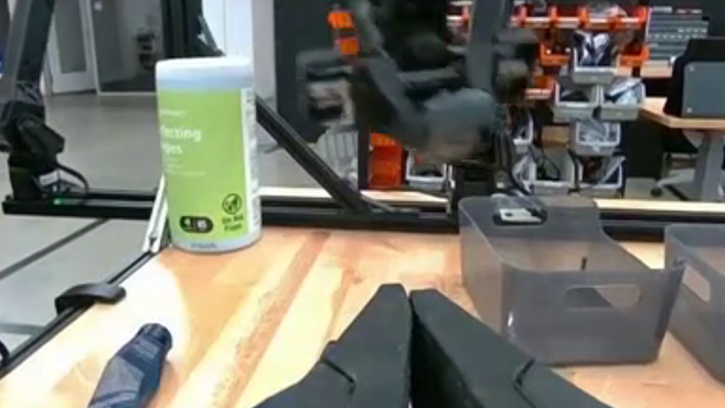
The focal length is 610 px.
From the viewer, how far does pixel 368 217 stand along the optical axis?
76.4cm

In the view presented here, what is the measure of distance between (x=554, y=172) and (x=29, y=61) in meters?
2.019

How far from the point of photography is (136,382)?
404mm

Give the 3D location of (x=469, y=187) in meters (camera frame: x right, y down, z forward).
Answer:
(0.130, -0.021, 0.751)

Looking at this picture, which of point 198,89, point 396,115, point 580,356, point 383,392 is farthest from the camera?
point 198,89

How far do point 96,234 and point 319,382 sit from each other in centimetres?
333.5

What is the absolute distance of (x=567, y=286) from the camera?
1.466ft

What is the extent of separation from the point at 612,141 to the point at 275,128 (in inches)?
72.11

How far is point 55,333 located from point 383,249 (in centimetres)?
35.4

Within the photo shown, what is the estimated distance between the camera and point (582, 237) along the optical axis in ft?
2.054

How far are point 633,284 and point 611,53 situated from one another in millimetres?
1966

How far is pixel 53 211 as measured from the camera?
0.803 meters

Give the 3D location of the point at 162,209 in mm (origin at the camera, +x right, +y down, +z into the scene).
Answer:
(-233, 7, 706)

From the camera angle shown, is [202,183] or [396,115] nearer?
[396,115]

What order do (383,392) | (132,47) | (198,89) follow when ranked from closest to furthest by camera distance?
(383,392), (198,89), (132,47)

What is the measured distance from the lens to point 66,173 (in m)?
0.835

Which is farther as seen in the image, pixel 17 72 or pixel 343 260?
pixel 17 72

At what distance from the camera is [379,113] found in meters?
0.418

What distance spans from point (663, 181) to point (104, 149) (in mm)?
3176

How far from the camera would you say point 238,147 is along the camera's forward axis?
667 millimetres

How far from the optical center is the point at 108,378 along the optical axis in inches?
16.12

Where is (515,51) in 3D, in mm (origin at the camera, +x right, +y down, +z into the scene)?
(116, -116, 472)

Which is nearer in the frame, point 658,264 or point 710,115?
point 658,264
